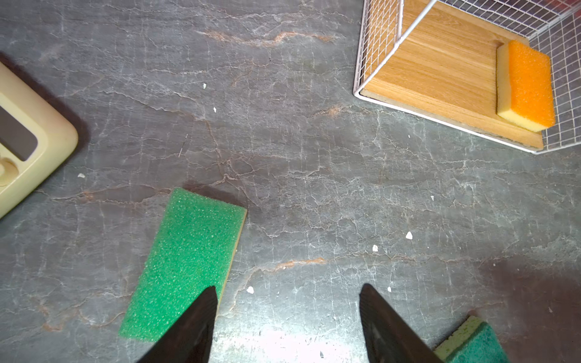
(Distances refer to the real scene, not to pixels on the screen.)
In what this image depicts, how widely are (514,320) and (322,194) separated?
280mm

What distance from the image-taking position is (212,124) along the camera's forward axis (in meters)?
0.23

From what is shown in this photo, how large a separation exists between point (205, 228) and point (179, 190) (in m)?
0.04

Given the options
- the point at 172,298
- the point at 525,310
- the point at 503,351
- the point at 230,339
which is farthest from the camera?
the point at 525,310

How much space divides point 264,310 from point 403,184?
212mm

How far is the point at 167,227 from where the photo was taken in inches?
7.09

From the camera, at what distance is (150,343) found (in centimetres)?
17.8

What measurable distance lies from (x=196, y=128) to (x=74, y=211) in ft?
0.42

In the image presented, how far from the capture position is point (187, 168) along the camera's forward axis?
0.21 m

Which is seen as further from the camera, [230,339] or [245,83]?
[245,83]

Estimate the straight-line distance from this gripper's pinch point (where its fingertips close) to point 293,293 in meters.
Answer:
0.13

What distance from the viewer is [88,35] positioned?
219 millimetres

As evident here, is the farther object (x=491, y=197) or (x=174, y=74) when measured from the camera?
(x=491, y=197)

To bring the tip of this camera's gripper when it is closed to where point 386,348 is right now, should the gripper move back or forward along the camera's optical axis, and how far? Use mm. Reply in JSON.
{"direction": "back", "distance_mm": 22}

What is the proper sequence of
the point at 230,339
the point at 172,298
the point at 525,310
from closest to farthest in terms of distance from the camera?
the point at 172,298, the point at 230,339, the point at 525,310

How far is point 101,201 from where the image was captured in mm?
192

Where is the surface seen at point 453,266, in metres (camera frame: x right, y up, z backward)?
(0.202, -0.099, -0.250)

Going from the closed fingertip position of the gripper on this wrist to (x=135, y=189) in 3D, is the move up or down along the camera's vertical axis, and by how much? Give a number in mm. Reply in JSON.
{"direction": "up", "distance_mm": 43}

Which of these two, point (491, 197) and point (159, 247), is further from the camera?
point (491, 197)

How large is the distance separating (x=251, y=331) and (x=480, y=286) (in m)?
0.28

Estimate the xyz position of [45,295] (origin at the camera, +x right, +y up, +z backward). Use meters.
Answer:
(-0.204, -0.091, -0.171)

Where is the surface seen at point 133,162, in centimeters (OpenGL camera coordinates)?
(-15.4, 1.7, -20.4)

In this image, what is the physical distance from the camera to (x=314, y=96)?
25.8 centimetres

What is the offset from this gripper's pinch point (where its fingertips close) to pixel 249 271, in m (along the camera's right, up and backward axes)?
(-0.038, -0.035, -0.111)

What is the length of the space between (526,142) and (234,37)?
42.6cm

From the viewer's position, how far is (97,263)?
182 millimetres

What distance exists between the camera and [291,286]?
0.21 metres
